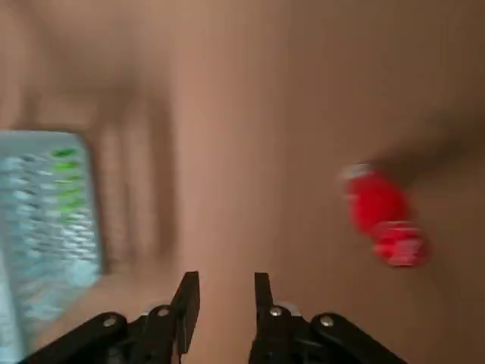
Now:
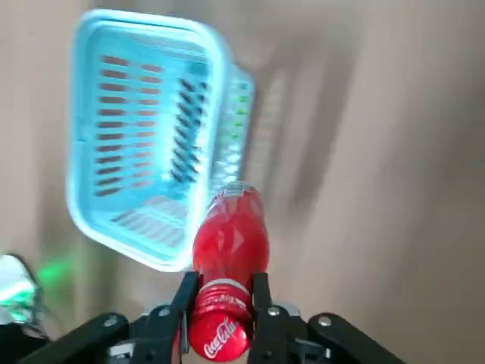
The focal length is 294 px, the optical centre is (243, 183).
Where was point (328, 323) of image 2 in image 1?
on the gripper
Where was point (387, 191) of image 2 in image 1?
[240, 229]
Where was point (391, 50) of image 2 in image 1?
[200, 90]
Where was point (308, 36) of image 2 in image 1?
[121, 88]
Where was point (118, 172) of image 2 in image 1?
out of view
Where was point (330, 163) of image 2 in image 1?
[180, 212]
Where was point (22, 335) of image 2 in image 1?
out of view
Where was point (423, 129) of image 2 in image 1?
[252, 162]
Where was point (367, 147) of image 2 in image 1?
[208, 190]
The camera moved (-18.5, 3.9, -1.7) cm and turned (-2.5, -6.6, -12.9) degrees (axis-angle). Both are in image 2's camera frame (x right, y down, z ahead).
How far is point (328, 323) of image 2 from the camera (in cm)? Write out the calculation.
Match in image 1: it moves with the camera, so can't triangulate
Estimated depth ≈ 9.9 cm
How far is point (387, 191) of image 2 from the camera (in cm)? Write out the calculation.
Match in image 1: (240, 229)
Lens distortion: small
Corrected for the turn = (240, 229) rotated by (2.5, 6.6, 12.9) degrees = (265, 218)
Disparity in x = 265 - 387 = -122 px
Pixels from centre = 265 - 243 = 22 px
Depth = (focal length · move right - pixels from centre · move ahead) / disparity = (294 · (-18.5) - 22 · (-1.7)) / (-122) = (-5439 - (-37.4)) / (-122) = -5401.6 / (-122) = 44.3 cm
